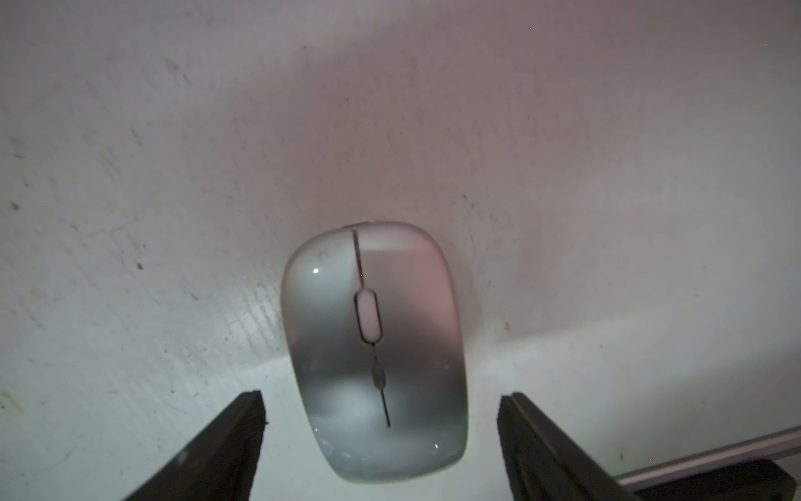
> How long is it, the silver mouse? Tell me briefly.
Roughly 9.2 centimetres.
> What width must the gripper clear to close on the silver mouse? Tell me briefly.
5.7 centimetres, roughly.
